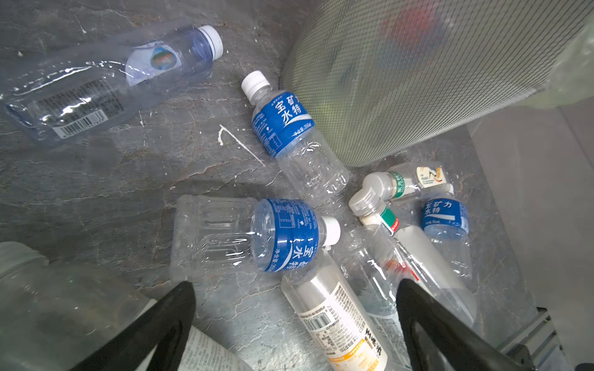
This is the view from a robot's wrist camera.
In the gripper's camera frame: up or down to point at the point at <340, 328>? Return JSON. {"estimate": "down"}
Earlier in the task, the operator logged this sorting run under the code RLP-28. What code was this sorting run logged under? The sorting run was logged under RLP-28.
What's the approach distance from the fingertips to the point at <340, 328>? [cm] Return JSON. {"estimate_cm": 4.9}
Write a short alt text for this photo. Plastic bottles lie scattered on a dark grey surface beside a mesh container.
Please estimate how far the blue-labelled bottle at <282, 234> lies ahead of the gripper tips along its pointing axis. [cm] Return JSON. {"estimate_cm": 7.7}
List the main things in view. There are several plastic bottles, a mesh container and two dark gripper fingers.
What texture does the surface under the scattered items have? Mottled, stone-like dark grey
